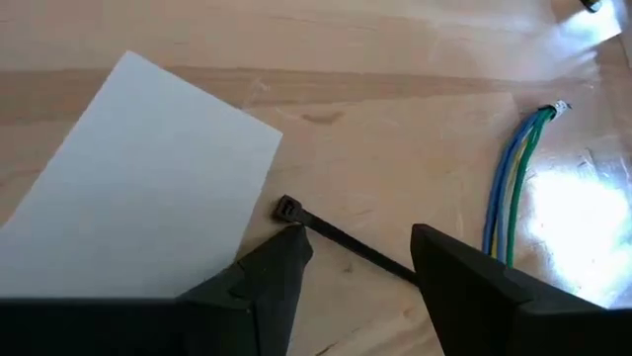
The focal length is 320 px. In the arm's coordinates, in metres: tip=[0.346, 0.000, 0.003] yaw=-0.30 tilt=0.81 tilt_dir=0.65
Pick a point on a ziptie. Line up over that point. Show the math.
Ziptie: pixel (340, 240)
Going straight down, the gripper lands at: (340, 237)
Error right in the picture: about -0.001 m
Error up in the picture: about -0.001 m
Picture right, in the arm's axes = (cos(yaw), sin(yaw)) = (cos(-0.30), sin(-0.30)) = (0.955, -0.296)
Picture up, in the arm's axes = (-sin(yaw), cos(yaw)) = (0.296, 0.955)
Move = error right * picture right + error up * picture up = -0.001 * (0.955, -0.296) + (-0.001) * (0.296, 0.955) = (-0.001, -0.001) m
New position = tip + move = (0.346, 0.000) + (-0.001, -0.001) = (0.345, -0.001) m
Length of the move = sqrt((-0.001)^2 + (-0.001)^2) = 0.001 m
Lined up before moving (within 0.02 m)? 0.001 < 0.02, so yes
